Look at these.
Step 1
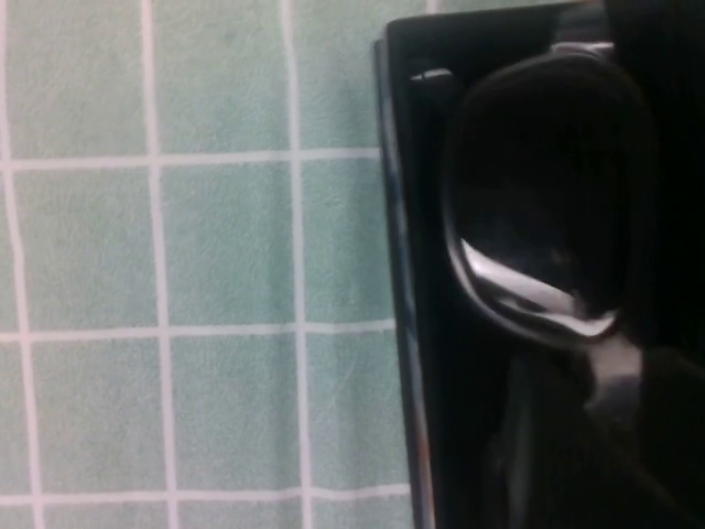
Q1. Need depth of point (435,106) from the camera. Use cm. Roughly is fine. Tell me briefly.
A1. Depth: 14 cm.

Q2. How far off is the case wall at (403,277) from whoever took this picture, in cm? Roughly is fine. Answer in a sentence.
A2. I'd say 16 cm.

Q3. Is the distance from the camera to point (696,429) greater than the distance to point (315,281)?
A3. No.

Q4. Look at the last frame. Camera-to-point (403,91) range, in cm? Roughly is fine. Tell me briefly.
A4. Maybe 15 cm.

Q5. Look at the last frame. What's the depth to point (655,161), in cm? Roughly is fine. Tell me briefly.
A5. Approximately 14 cm.

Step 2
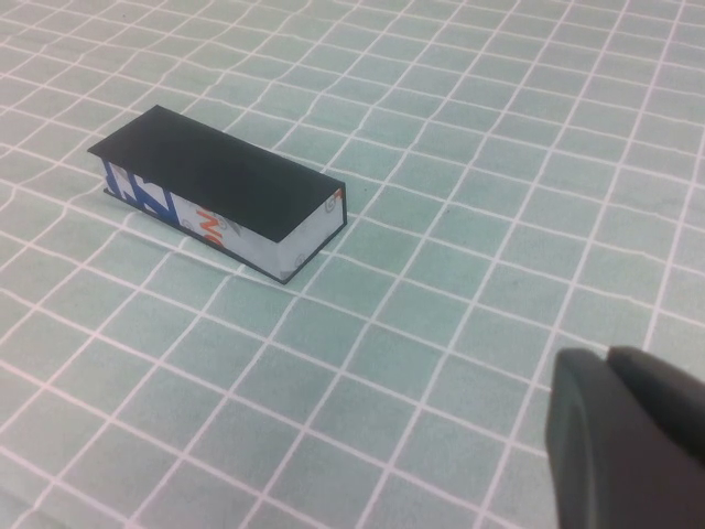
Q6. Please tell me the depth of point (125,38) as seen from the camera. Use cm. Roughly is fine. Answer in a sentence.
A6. Point (125,38) sits about 64 cm away.

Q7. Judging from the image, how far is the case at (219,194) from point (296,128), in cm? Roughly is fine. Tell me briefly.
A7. Somewhere around 13 cm.

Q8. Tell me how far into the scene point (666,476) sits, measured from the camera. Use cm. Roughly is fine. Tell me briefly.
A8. Close to 8 cm.

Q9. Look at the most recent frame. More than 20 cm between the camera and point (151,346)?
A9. Yes.

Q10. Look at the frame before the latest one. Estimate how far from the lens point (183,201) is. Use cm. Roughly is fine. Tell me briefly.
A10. Roughly 19 cm.

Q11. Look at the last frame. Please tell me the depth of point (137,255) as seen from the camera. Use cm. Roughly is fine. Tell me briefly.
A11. Close to 43 cm.

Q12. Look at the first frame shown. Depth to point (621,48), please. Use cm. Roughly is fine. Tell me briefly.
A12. About 14 cm.

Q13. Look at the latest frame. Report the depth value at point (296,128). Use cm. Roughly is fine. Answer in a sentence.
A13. The depth is 53 cm.

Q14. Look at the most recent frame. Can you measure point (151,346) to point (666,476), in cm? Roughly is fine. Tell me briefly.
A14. Best guess: 34 cm.

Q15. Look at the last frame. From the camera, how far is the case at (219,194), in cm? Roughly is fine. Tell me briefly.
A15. Maybe 42 cm.

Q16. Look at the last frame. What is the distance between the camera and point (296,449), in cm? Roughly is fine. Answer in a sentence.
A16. Point (296,449) sits about 33 cm away.

